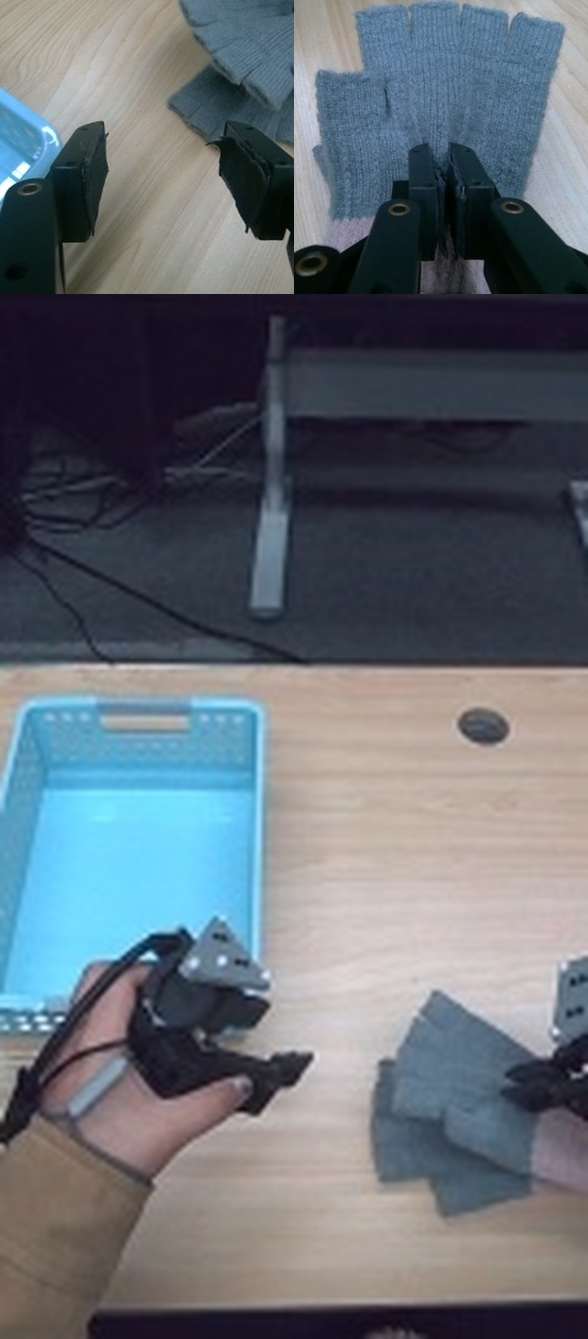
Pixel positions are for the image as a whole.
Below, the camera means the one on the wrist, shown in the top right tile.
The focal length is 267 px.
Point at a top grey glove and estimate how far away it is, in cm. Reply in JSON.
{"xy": [445, 92], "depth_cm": 9.6}
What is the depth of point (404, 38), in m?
0.10
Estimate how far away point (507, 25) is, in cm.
10.1
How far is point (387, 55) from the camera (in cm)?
10.0
